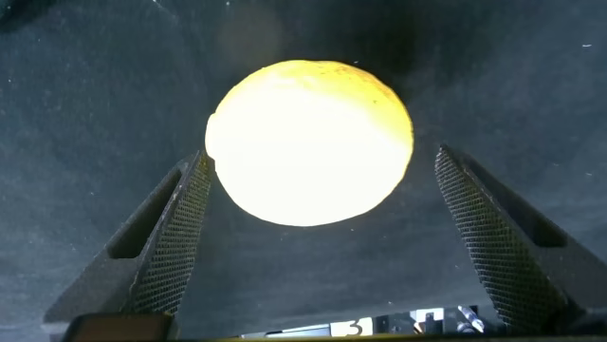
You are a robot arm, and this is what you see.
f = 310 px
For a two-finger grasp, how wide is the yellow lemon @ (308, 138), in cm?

7.7

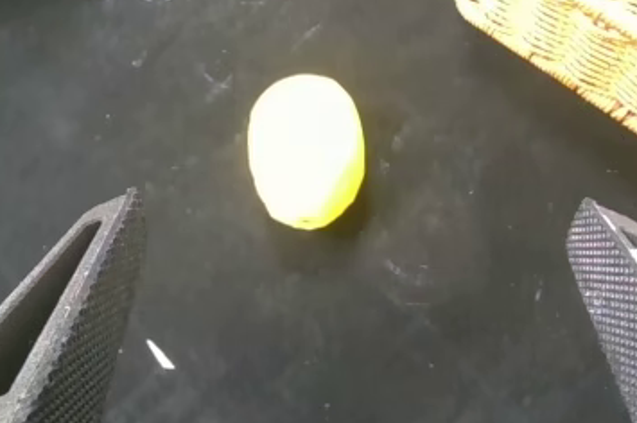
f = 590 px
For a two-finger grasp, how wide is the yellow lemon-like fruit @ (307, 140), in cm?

5.9

